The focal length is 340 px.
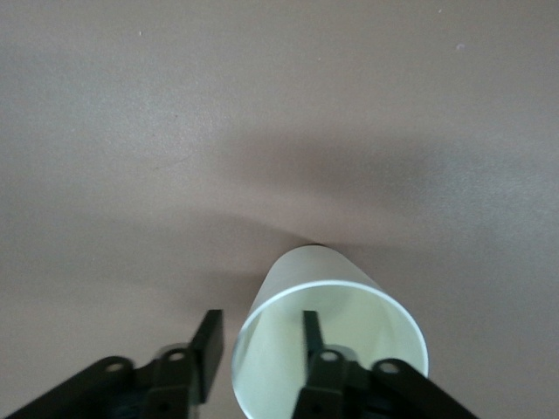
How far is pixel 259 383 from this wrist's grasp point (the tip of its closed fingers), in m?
0.019

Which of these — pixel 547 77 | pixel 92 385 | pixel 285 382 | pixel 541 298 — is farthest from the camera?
pixel 541 298

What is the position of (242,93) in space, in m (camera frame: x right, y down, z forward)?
(-0.023, -0.068, 0.193)

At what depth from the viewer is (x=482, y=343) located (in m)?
0.223

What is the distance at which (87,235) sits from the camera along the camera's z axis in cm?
20.7

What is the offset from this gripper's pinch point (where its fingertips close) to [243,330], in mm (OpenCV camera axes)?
(-5, -17, -34)

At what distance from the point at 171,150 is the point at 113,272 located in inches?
3.40

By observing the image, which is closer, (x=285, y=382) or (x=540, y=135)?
(x=285, y=382)

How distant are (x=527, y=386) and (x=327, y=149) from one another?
21.1 centimetres

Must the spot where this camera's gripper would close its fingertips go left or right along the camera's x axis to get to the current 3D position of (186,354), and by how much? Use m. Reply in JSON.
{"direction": "left", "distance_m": 0.023}

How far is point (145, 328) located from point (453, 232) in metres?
0.206

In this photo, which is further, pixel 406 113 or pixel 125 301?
pixel 125 301

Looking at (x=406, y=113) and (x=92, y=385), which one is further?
(x=406, y=113)

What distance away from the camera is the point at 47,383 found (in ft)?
0.743

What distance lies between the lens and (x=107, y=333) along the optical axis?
220mm

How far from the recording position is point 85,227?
0.207 meters

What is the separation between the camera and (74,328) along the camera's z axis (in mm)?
219

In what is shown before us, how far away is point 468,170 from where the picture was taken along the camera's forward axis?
20.1cm

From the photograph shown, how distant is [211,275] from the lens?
21.3cm

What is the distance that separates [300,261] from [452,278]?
0.109m

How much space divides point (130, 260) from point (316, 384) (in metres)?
0.156

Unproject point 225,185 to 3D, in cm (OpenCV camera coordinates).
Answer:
(-3.4, -1.7, 20.2)

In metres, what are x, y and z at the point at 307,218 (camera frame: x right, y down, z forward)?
(0.016, 0.003, 0.206)

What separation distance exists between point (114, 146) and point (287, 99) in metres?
0.105

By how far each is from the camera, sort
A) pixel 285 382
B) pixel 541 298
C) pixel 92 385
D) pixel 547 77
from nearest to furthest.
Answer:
pixel 92 385 < pixel 285 382 < pixel 547 77 < pixel 541 298

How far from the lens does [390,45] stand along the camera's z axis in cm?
18.8

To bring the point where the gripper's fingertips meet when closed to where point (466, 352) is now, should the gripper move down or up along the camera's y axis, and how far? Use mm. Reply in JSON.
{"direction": "down", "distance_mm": 31}
